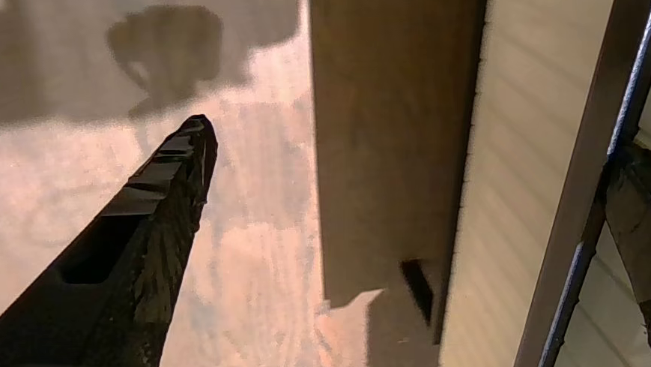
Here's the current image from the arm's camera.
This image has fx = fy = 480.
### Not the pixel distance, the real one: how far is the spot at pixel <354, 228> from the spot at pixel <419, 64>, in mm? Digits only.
176

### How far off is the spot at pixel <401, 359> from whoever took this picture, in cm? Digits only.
62.0

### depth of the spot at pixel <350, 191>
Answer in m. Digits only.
0.460

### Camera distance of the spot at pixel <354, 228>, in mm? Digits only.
487

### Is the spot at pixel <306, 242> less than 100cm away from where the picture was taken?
yes

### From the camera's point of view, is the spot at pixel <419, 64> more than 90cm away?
no

